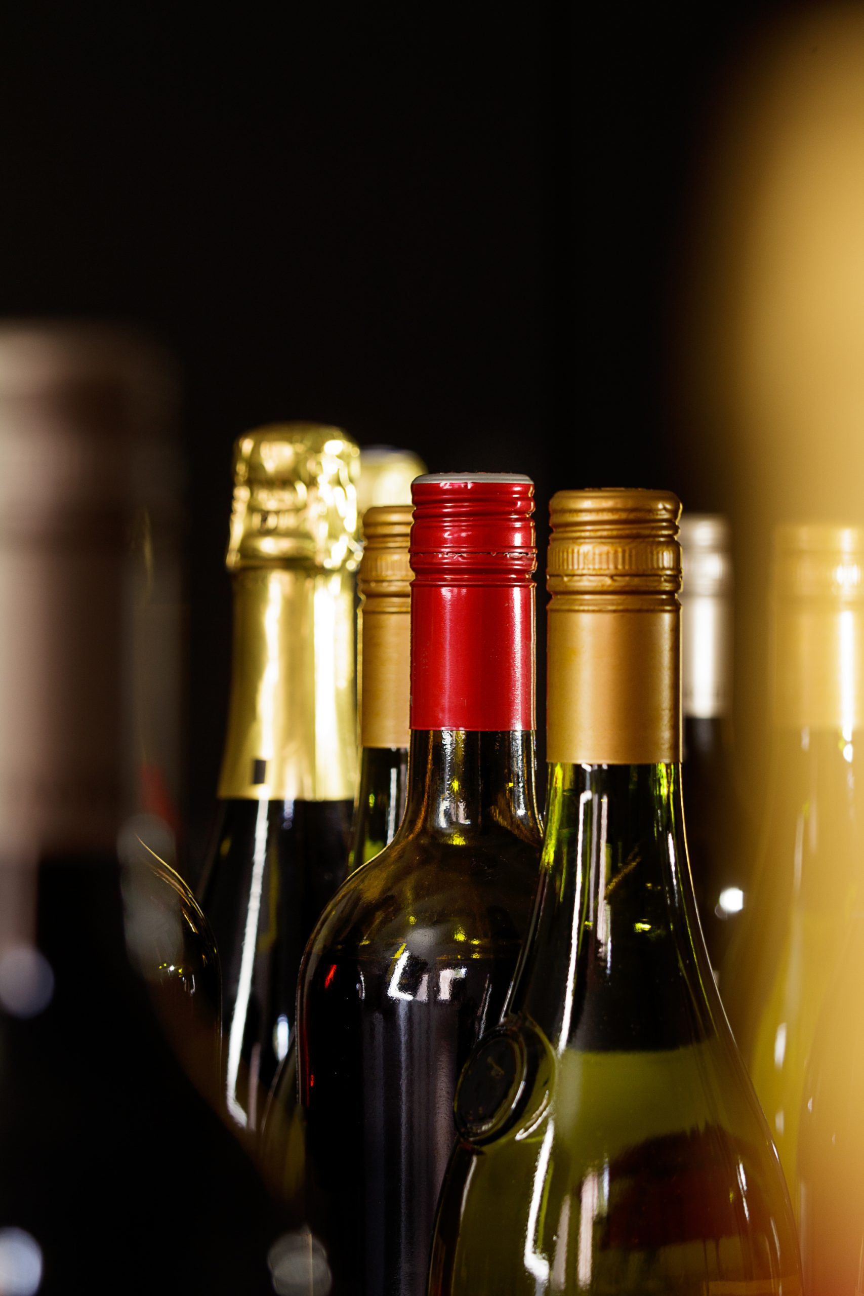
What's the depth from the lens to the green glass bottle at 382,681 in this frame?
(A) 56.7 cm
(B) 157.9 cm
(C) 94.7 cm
A
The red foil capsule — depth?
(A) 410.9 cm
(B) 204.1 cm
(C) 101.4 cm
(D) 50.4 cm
D
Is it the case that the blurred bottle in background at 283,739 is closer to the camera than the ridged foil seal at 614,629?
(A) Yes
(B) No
B
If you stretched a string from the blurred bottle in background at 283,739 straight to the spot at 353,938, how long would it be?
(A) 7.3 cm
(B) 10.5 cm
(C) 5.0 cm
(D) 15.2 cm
B
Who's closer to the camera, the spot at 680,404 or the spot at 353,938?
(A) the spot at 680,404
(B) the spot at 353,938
B
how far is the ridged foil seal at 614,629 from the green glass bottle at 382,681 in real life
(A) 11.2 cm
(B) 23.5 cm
A
